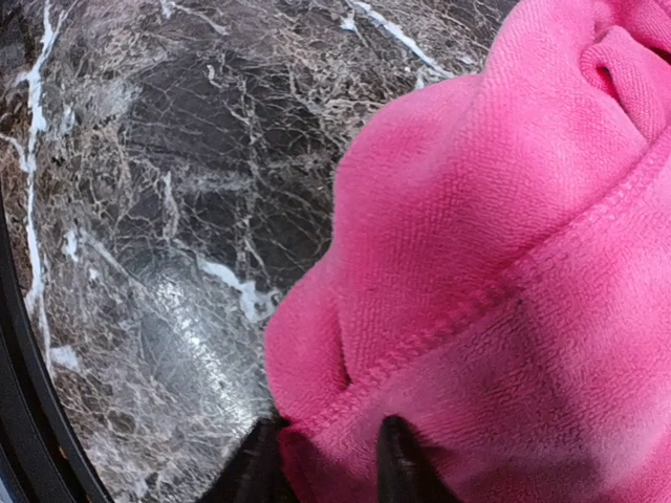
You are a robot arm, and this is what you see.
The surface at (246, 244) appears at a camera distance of 4 inches.
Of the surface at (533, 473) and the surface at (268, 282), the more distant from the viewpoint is the surface at (268, 282).
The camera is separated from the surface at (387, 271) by 3 inches.
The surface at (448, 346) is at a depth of 3 inches.
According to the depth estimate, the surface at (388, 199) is 3 inches from the camera.
